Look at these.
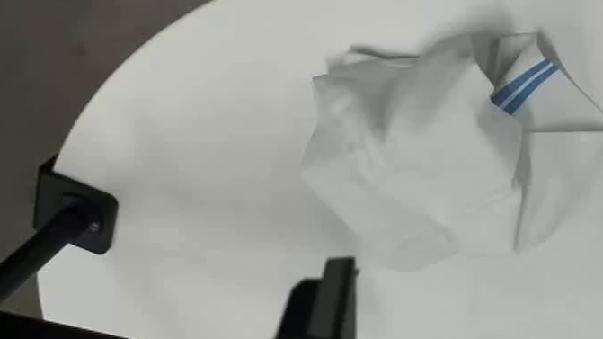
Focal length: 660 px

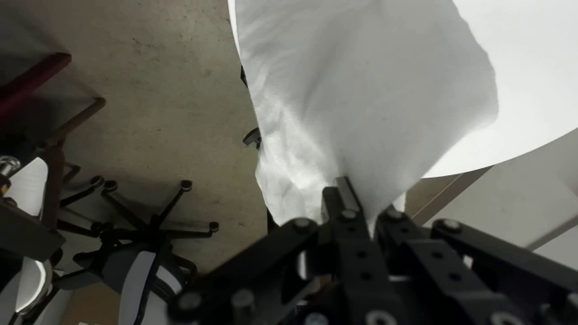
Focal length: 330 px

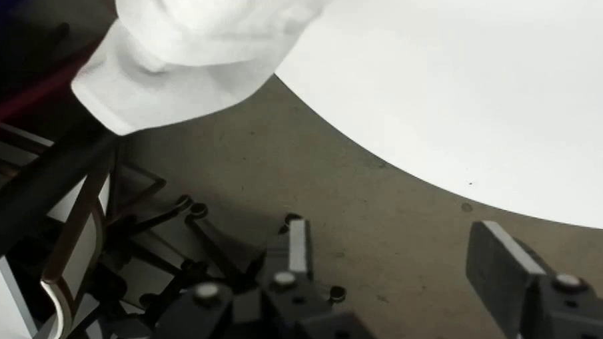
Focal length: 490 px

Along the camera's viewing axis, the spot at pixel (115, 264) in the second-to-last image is 62 inches out.
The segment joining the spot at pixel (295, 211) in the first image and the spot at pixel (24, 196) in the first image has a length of 52 inches.
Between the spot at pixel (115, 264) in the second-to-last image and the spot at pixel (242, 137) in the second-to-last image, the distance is 34 inches.
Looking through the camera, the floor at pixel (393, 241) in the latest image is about 72 inches away.
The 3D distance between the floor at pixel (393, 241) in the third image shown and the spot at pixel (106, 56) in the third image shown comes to 64 inches.
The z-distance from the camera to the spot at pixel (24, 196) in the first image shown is 71 inches.
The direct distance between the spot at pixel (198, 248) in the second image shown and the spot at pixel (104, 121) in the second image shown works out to 47 inches.
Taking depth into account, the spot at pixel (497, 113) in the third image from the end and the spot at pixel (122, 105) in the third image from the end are 15 inches apart.
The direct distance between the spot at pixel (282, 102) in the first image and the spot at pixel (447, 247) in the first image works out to 8 inches.
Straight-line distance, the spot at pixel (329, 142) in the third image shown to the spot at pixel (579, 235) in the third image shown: 34 inches.
